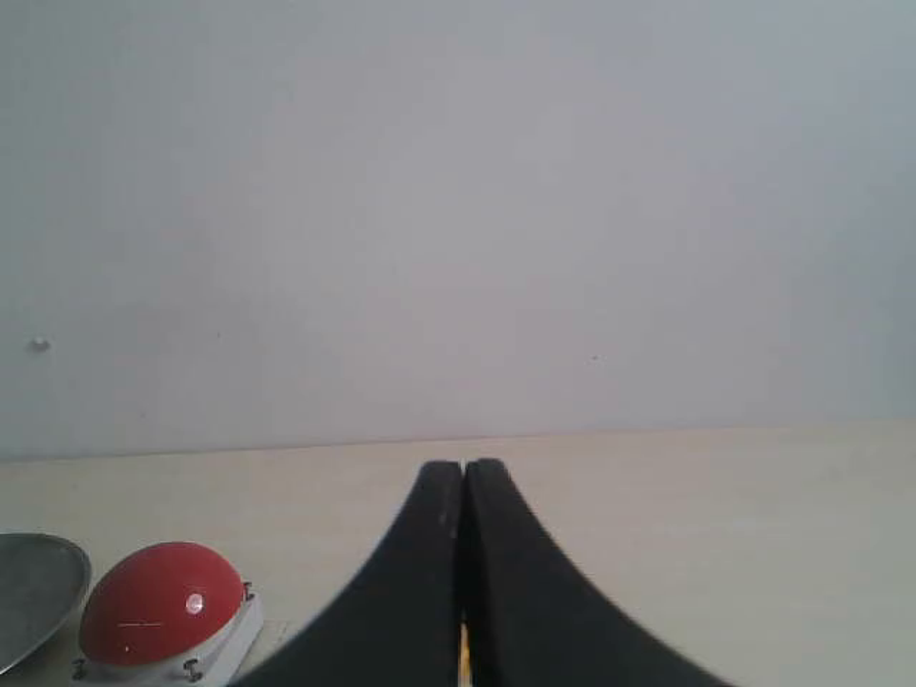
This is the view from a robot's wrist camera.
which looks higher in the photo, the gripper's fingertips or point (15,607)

The gripper's fingertips.

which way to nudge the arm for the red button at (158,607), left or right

left

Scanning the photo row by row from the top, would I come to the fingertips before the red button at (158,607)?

Yes.

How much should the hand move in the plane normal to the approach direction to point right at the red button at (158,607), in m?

Left: 0.166 m, down: 0.220 m.

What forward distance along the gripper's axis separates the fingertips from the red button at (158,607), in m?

Roughly 0.218 m.

